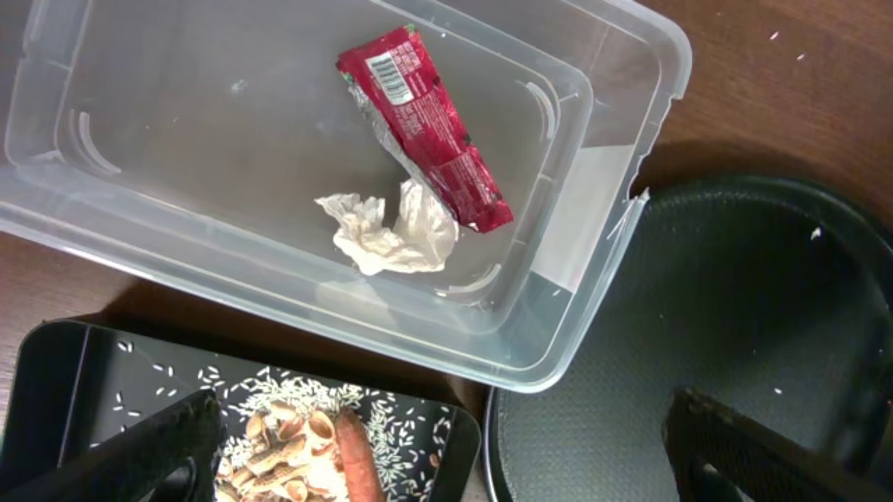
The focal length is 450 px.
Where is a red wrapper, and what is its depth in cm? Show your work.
Position in the image: (385, 67)
Edge pixels: (372, 41), (470, 227)
Apparent span = √((470 − 372)² + (227 − 41)²) = 210 px
Physical span ≈ 12.7 cm
Distance from the camera = focal length × physical span ÷ apparent span = 450 × 12.7 ÷ 210 = 27.2 cm
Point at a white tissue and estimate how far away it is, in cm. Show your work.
Position in the image: (408, 250)
Edge pixels: (335, 243), (453, 219)
Apparent span = √((453 − 335)² + (243 − 219)²) = 120 px
Physical span ≈ 7.4 cm
Distance from the camera = focal length × physical span ÷ apparent span = 450 × 7.4 ÷ 120 = 27.8 cm
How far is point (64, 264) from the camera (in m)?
0.283
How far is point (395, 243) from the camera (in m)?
0.270
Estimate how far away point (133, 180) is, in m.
0.278
